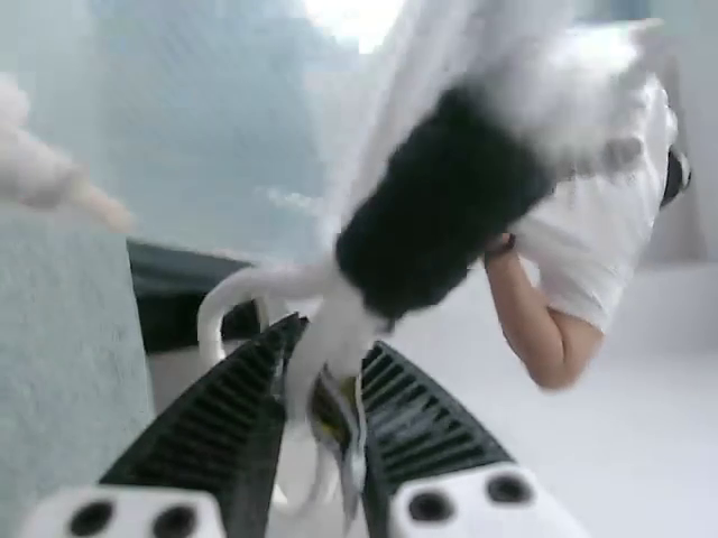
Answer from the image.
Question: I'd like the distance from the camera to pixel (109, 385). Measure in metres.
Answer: 0.396 m

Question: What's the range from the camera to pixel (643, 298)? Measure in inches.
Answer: 82.4 in

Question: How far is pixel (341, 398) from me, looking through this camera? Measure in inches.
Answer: 4.2 in

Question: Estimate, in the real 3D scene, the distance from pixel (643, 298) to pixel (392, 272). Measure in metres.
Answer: 2.320 m

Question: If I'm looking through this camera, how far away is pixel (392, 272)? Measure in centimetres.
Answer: 9.7 cm

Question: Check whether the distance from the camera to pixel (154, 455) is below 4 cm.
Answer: no

